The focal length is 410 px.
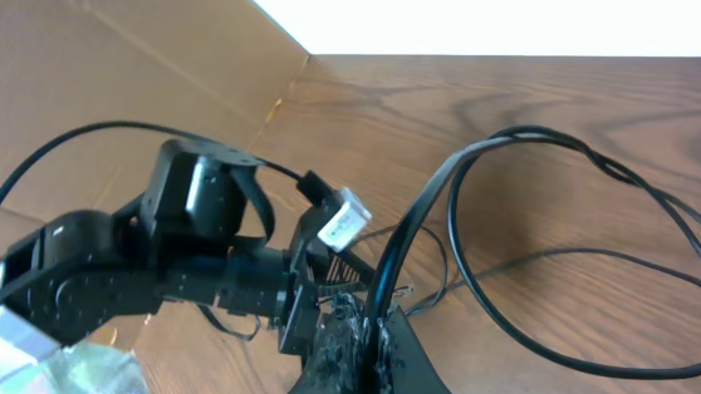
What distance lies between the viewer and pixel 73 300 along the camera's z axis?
0.856ft

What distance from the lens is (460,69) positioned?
2.096 feet

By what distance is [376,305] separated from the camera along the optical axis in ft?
0.295

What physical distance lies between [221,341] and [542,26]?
2.314 feet

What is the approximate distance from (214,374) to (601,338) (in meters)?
0.602

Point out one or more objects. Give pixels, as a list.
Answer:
- black cable [393, 249]

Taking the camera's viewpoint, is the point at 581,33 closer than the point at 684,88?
No

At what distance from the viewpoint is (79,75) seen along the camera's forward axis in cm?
75.7

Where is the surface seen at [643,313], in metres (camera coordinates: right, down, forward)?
(0.260, 0.103, 0.353)

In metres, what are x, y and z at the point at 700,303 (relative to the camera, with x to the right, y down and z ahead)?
(0.292, 0.089, 0.331)

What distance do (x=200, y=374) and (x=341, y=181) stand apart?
42.6cm

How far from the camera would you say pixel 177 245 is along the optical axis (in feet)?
1.012

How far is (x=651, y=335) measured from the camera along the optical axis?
1.126 feet

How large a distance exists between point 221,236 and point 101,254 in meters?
0.078

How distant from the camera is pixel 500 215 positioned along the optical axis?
1.595 feet

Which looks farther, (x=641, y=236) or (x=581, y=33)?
(x=581, y=33)

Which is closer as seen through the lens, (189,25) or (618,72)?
(618,72)

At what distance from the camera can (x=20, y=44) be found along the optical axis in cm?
69.8
